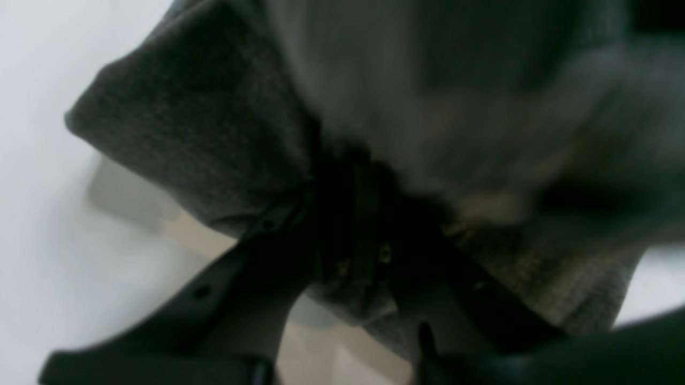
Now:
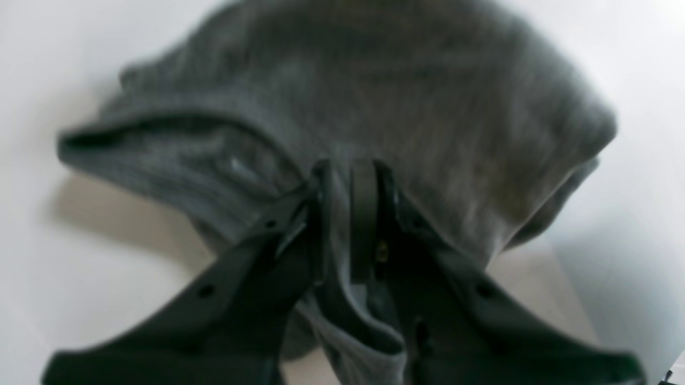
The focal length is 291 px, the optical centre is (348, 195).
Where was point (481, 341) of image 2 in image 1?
on the gripper
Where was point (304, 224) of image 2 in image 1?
on the gripper
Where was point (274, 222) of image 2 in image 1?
on the gripper
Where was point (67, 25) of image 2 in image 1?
out of view
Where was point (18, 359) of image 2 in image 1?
out of view
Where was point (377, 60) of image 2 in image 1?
out of view
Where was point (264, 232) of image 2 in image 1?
on the gripper
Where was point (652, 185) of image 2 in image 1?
out of view
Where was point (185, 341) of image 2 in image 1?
on the gripper
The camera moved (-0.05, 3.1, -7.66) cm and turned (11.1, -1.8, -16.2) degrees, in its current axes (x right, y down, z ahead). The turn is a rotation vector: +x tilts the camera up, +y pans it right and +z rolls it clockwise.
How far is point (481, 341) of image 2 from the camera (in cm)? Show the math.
Match in image 1: it moves with the camera, so can't triangulate
Estimated depth ≈ 5.2 cm
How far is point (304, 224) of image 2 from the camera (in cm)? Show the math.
Match in image 1: it moves with the camera, so can't triangulate
Estimated depth ≈ 8.7 cm
